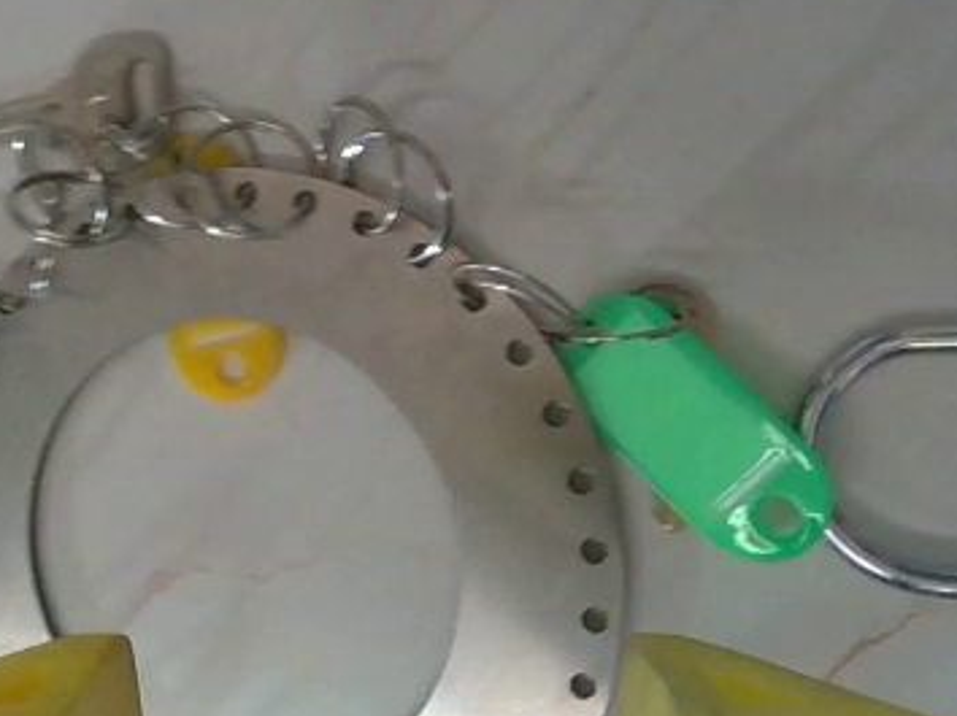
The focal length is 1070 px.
Which horizontal direction does the glossy green tag at (674, 409) take toward the silver key at (90, 98) in this image, right or left?
left
The glossy green tag at (674, 409) won't move. To reach it, does the silver key at (90, 98) go up or down in the image?
down
